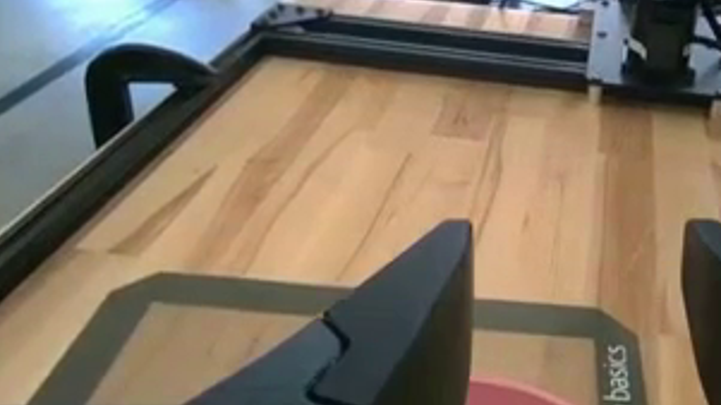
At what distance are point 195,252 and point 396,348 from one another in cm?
45.1

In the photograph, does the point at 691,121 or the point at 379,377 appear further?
the point at 691,121

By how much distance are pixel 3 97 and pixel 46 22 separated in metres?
0.61

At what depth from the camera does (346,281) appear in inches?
18.86

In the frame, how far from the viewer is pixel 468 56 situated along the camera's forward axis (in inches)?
27.95

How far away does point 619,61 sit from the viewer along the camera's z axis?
26.36 inches

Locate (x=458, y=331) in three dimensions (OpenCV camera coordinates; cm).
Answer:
(1.2, 1.5, 9.2)

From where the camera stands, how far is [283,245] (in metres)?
0.51

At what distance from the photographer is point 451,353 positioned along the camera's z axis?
0.09 metres

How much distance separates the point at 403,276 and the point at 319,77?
0.64 metres

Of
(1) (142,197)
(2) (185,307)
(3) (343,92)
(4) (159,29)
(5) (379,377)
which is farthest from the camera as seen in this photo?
(4) (159,29)

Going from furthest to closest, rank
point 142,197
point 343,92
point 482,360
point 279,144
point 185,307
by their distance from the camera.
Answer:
1. point 343,92
2. point 279,144
3. point 142,197
4. point 185,307
5. point 482,360

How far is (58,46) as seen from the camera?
2968 mm

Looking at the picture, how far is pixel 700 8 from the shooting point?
624mm

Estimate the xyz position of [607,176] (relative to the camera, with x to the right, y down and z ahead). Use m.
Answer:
(0.183, -0.019, 0.558)

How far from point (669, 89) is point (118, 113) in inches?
18.21

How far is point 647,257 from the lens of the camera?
1.572 ft

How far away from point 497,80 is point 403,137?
13.2 centimetres

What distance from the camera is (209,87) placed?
26.30 inches

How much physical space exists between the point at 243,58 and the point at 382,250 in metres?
0.29

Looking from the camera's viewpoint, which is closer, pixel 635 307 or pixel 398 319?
pixel 398 319

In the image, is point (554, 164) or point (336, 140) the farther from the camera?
point (336, 140)

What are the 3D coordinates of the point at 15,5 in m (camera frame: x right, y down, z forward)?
(-1.329, -0.780, 3.278)
